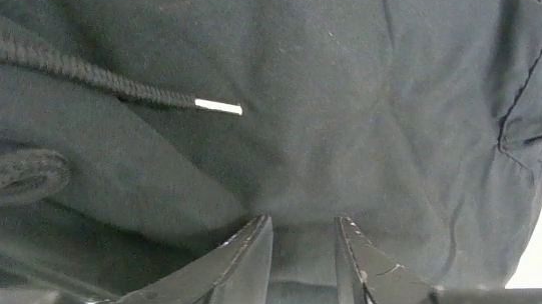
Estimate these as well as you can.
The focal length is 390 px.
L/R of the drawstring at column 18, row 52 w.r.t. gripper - left
